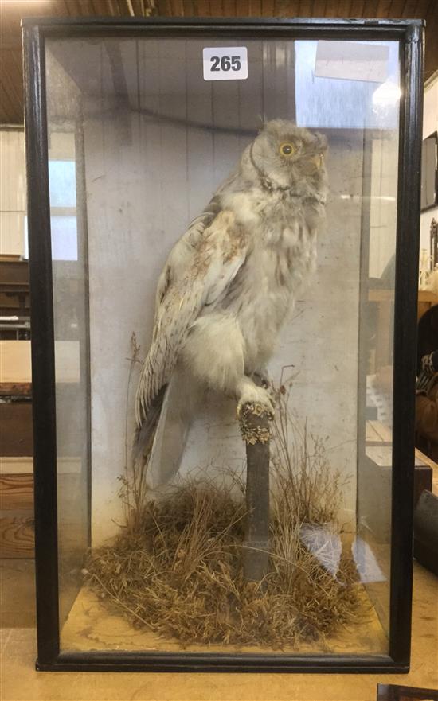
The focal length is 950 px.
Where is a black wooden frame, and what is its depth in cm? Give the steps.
Position in the image: (400, 342)
Endpoints: (218, 667), (228, 22)
Apparent size = sqrt((228 - 218)^2 + (667 - 22)^2) = 645 px
True size: about 55.5 cm
Distance = focal length * true size / apparent size = 950 * 55.5 / 645 = 81.7 cm
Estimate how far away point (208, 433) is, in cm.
96.0
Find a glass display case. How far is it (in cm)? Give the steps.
Position in the image: (224, 343)
Endpoints: (224, 23), (224, 667)
Apparent size = 667 - 23 = 644 px
True size: about 60.5 cm
Distance = focal length * true size / apparent size = 950 * 60.5 / 644 = 89.2 cm
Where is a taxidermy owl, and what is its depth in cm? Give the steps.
Position in the image: (236, 278)
Endpoints: (157, 482), (306, 129)
Apparent size = sqrt((306 - 157)^2 + (482 - 129)^2) = 383 px
True size: about 36.1 cm
Distance = focal length * true size / apparent size = 950 * 36.1 / 383 = 89.5 cm
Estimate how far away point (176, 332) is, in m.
0.900
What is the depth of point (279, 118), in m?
0.888
